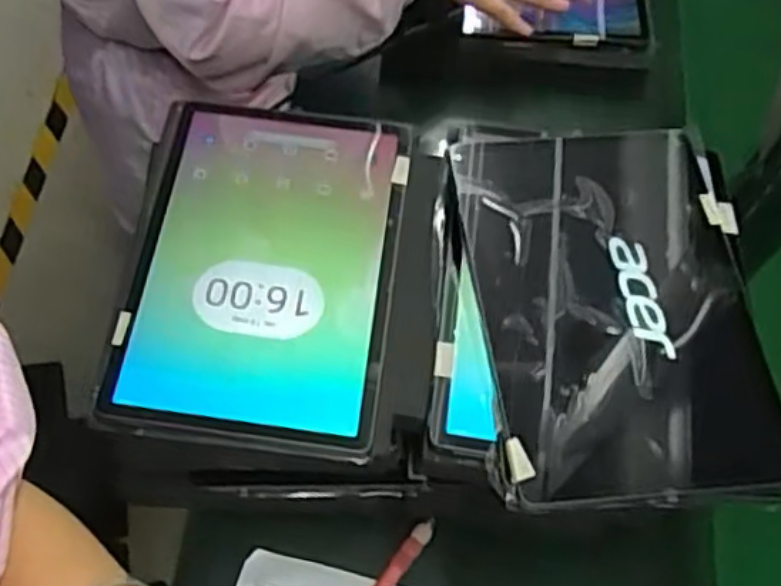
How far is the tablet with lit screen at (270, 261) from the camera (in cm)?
54.8
